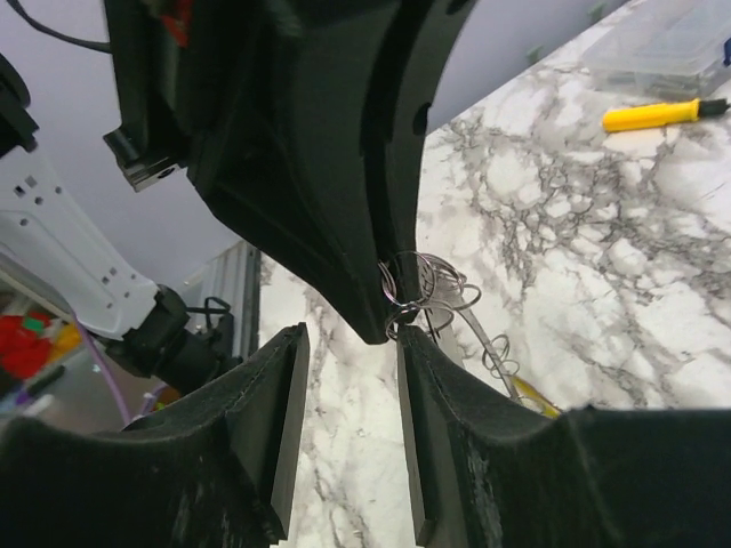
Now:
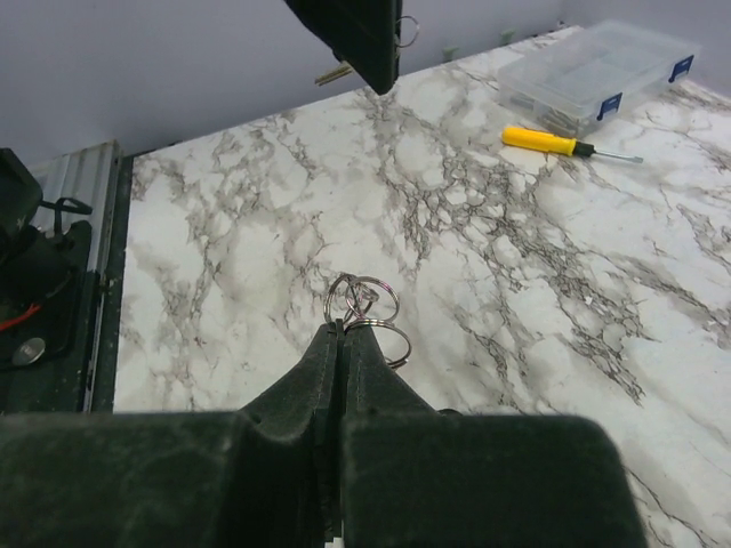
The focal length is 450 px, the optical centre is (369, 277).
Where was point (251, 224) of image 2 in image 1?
hidden
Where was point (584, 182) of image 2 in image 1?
[721, 146]
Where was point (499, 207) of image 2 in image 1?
[611, 206]
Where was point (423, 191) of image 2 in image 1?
[520, 211]
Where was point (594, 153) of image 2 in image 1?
[728, 108]
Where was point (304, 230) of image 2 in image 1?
hidden
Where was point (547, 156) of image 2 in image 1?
[666, 131]
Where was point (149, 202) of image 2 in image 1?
[274, 284]
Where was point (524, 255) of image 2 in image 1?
[651, 257]
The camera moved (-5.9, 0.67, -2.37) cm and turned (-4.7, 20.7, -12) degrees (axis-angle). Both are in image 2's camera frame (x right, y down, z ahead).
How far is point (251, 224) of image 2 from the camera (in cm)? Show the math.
Match in image 1: hidden, so can't triangulate
Estimated depth ≈ 49.4 cm
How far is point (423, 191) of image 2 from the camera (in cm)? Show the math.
Match in image 1: (520, 211)
Lens distortion: small
Corrected for the turn = (520, 211) rotated by (4.7, -20.7, 12) degrees = (368, 192)
Disparity in x = 368 - 423 = -55 px
Pixels from centre = 368 - 369 = -1 px
Depth = (focal length · move right - pixels from centre · move ahead) / disparity = (450 · (-5.9) - (-1) · (-2.37)) / (-55) = (-2655 - 2.37) / (-55) = -2657.37 / (-55) = 48.3 cm
